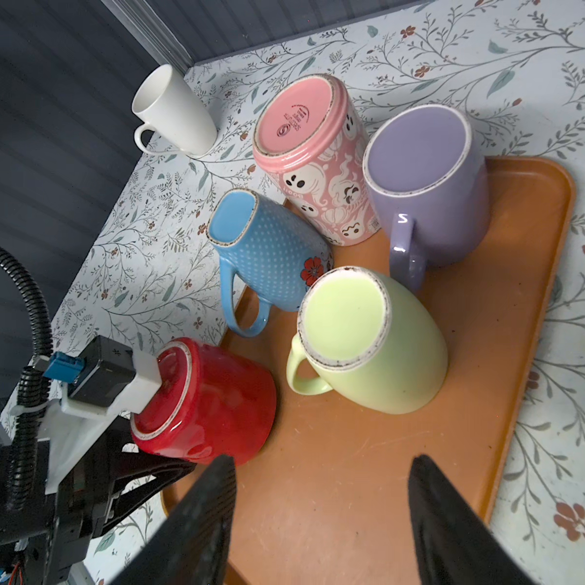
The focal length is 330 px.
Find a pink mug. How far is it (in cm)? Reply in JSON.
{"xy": [311, 139], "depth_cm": 22.8}
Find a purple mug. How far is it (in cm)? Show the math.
Pixel: (422, 163)
Edges: (375, 210), (487, 179)
Span in the image = sqrt((487 - 375)^2 + (210 - 179)^2) = 116 px
Real span: about 7.7 cm
Distance from the camera = focal length * real span / span in the image = 330 * 7.7 / 116 = 21.9 cm
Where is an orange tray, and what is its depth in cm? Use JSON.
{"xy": [321, 527], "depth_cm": 24.6}
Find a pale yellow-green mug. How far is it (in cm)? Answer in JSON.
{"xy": [370, 338], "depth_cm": 17.2}
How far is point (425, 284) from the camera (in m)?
0.275
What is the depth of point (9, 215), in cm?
56.7
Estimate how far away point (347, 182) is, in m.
0.260
